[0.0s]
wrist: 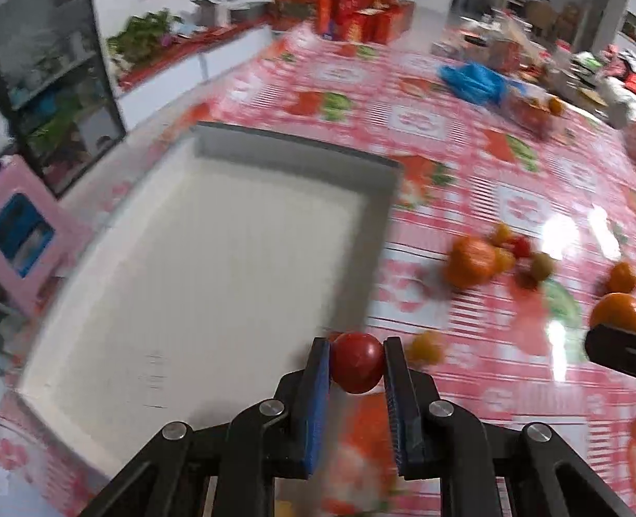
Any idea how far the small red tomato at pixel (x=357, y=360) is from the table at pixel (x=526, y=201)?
The small red tomato at pixel (x=357, y=360) and the table at pixel (x=526, y=201) sit about 29.3 centimeters from each other.
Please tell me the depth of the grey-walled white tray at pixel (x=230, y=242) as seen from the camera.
From where the picture was taken, the grey-walled white tray at pixel (x=230, y=242) is about 24.6 centimeters away.
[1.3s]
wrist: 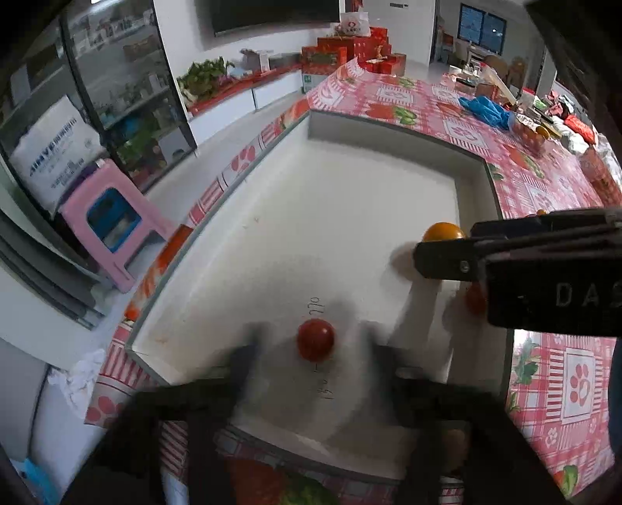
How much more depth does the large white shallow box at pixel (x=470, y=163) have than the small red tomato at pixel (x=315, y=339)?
In this image, the large white shallow box at pixel (x=470, y=163) is behind the small red tomato at pixel (x=315, y=339) by roughly 8.7 centimeters.
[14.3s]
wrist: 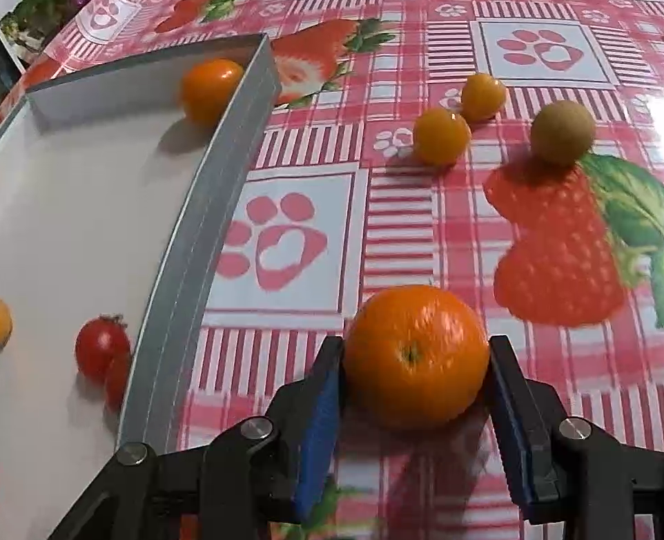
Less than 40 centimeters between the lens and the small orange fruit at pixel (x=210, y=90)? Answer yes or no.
yes
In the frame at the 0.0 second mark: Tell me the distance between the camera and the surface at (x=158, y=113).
The distance between the lens and the surface at (x=158, y=113) is 136.4 centimeters.
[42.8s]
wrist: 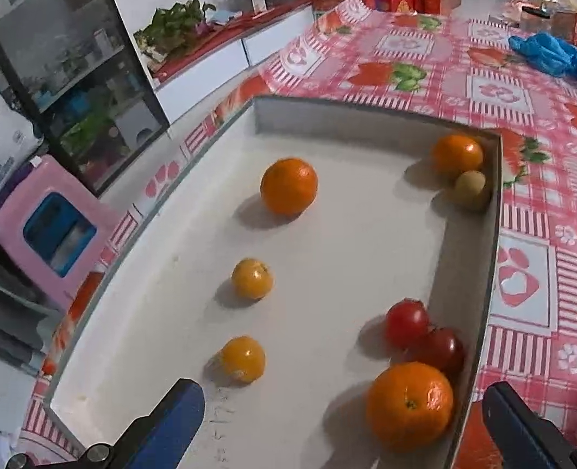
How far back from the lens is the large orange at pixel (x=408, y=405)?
The picture puts the large orange at pixel (x=408, y=405) at a depth of 11.3 centimeters.
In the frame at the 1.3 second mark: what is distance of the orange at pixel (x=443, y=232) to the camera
The orange at pixel (x=443, y=232) is at a depth of 13.7 centimeters.
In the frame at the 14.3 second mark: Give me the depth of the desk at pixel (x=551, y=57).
From the lens, the desk at pixel (x=551, y=57) is about 18.7 centimeters away.
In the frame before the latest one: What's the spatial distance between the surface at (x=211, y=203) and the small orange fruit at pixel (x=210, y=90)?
A string stretched from the surface at (x=211, y=203) to the small orange fruit at pixel (x=210, y=90) would measure 6.6 centimeters.
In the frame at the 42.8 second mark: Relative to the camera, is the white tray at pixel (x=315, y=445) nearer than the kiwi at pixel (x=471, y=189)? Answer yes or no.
yes
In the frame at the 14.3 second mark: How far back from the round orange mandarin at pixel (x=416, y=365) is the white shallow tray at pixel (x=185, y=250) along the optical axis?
From the viewpoint, the white shallow tray at pixel (x=185, y=250) is farther than the round orange mandarin at pixel (x=416, y=365) by approximately 3.9 centimeters.
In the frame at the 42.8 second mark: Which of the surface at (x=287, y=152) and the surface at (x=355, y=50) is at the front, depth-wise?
The nearer to the camera, of the surface at (x=287, y=152) and the surface at (x=355, y=50), is the surface at (x=287, y=152).
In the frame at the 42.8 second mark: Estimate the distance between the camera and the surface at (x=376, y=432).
The camera sees the surface at (x=376, y=432) at a depth of 11.9 centimeters.
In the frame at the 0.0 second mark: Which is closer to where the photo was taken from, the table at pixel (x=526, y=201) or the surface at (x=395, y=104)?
Looking at the table at pixel (x=526, y=201) and the surface at (x=395, y=104), what sits nearer the lens is the table at pixel (x=526, y=201).
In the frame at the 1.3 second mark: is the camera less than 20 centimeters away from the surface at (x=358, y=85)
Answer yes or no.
no
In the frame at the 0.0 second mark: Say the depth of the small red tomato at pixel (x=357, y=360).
By my estimate, the small red tomato at pixel (x=357, y=360) is 10.9 centimeters from the camera.
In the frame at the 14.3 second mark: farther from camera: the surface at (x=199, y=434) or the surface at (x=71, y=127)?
Between the surface at (x=199, y=434) and the surface at (x=71, y=127), the more distant from the lens is the surface at (x=71, y=127).
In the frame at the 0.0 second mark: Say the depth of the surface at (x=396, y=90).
In camera coordinates, the surface at (x=396, y=90) has a depth of 42.3 centimeters.
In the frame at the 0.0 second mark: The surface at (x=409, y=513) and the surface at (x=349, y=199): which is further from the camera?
From the camera's viewpoint, the farther of the surface at (x=409, y=513) and the surface at (x=349, y=199) is the surface at (x=349, y=199).
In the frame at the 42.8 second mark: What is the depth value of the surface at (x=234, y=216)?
The depth of the surface at (x=234, y=216) is 24.4 centimeters.
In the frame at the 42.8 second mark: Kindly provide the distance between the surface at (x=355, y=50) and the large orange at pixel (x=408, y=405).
The surface at (x=355, y=50) and the large orange at pixel (x=408, y=405) are 44.7 centimeters apart.
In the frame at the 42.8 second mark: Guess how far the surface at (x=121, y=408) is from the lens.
The estimated depth of the surface at (x=121, y=408) from the camera is 17.0 centimeters.
